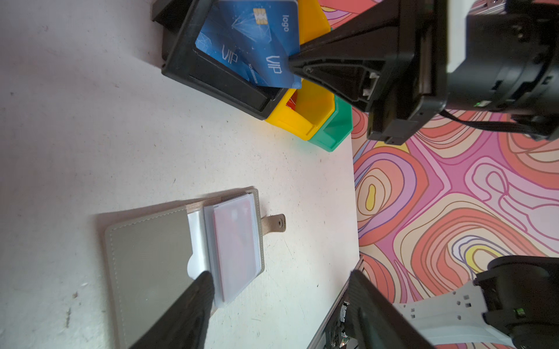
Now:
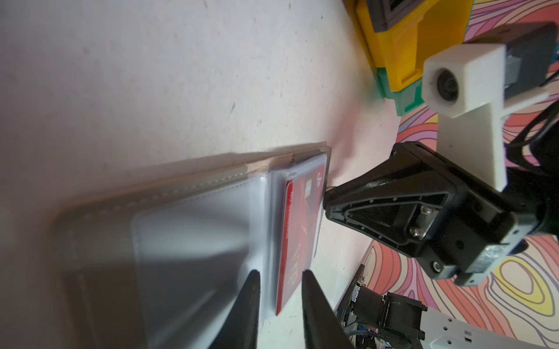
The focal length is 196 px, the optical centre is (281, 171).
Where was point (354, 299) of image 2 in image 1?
[342, 319]
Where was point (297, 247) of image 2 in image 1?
[235, 252]
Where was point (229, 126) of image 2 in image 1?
[175, 189]
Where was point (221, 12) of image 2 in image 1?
[164, 146]
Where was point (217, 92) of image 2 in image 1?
[166, 176]
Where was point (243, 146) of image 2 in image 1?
[185, 197]
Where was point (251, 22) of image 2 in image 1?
[179, 144]
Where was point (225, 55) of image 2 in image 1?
[168, 161]
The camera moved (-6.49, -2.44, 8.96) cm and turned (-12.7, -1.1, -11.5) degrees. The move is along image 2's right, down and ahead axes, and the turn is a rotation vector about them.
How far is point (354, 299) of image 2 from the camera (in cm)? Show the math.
Match in image 1: (342, 319)
Lens distortion: small, but non-square pixels can throw off triangulation
Depth ≈ 43.5 cm
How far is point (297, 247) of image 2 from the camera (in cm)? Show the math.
Match in image 1: (235, 252)
Lens distortion: small
With the camera's turn undone = (235, 252) rotated by (12.7, 1.1, 11.5) degrees = (231, 195)
Disparity in x = 231 - 297 = -66 px
Pixels from centre = 231 - 281 = -50 px
Depth = (focal length * move right - pixels from centre * move ahead) / disparity = (196 * (-6.49) - (-50) * 8.96) / (-66) = (-1272.04 - (-448)) / (-66) = -824.04 / (-66) = 12.5 cm
